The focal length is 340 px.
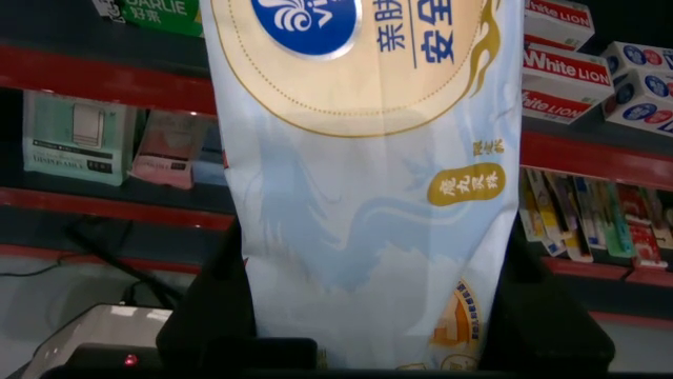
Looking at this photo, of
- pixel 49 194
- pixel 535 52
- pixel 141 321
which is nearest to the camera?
pixel 535 52

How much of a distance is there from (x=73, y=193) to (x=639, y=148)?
881 millimetres

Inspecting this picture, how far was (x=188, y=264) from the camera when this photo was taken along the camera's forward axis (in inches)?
42.14

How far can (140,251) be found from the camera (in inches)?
41.77

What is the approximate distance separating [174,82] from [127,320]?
896 millimetres

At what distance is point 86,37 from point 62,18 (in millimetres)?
31

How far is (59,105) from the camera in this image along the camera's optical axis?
2.102 feet

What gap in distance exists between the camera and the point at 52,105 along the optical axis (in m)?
0.640

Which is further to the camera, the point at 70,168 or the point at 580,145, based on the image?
the point at 70,168

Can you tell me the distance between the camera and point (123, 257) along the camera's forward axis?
105.4 cm

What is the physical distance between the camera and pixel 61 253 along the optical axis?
1049mm

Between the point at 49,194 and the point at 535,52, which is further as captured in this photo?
the point at 49,194

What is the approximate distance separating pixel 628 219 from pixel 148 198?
1.092 metres

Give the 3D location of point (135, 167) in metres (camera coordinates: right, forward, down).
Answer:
(-0.388, 0.689, -0.049)

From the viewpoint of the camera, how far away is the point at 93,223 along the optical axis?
104.8 centimetres

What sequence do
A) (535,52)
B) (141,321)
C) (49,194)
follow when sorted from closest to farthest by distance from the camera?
(535,52)
(49,194)
(141,321)

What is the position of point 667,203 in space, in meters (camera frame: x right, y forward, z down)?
(0.859, 0.874, 0.027)

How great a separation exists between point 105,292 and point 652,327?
190.9 centimetres

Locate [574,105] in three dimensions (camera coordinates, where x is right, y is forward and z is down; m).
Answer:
(0.234, 0.328, -0.084)

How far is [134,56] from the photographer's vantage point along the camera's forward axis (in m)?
0.312

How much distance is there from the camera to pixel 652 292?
1.160m

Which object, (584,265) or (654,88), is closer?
(654,88)

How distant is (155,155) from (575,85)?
2.274 ft
